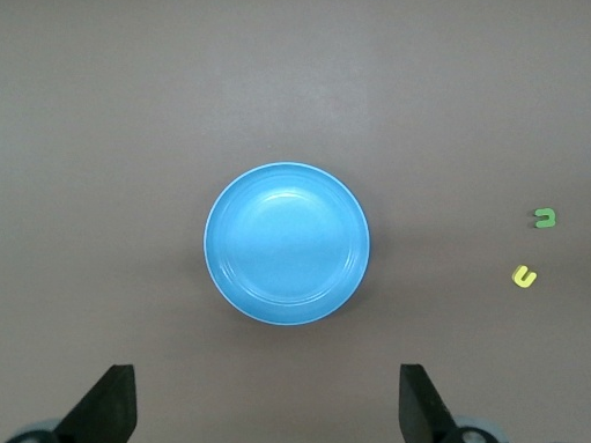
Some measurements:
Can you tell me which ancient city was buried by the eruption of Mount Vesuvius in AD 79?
Pompeii was buried by that eruption, along with nearby Herculaneum.
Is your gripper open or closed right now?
It's open.
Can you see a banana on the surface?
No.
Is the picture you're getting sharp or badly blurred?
Fairly sharp.
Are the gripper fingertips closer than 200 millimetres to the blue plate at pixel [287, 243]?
No.
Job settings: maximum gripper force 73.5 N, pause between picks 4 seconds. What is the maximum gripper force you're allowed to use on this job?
73.5 N
